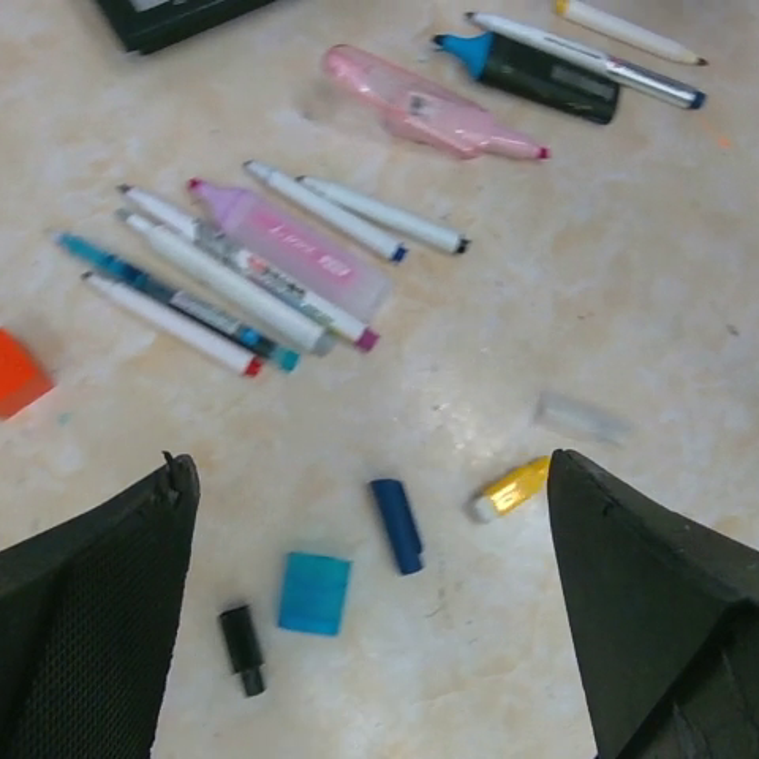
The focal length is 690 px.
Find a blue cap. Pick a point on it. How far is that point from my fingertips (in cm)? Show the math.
Where the fingertips would meet: pixel (378, 468), depth ≈ 14.9 cm
Blue cap: pixel (388, 489), depth ≈ 29.1 cm
Ahead = object depth - fingertip depth = 29.1 - 14.9 = 14.2 cm
Right of the fingertips ≈ 0.4 cm
Down from the fingertips ≈ 2.7 cm
Distance = sqrt(ahead^2 + right^2 + down^2) = sqrt(14.2^2 + 0.4^2 + 2.7^2) = 14.5 cm
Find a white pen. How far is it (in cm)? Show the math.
Pixel: (336, 217)
Opposite edges: (245, 162), (403, 257)
Apparent size = sqrt((403 - 245)^2 + (257 - 162)^2) = 184 px
Actual size ≈ 8.6 cm
Depth = focal length * actual size / apparent size = 690 * 8.6 / 184 = 32.2 cm
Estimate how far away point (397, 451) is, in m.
0.30
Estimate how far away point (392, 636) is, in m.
0.29
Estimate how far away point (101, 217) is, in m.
0.31
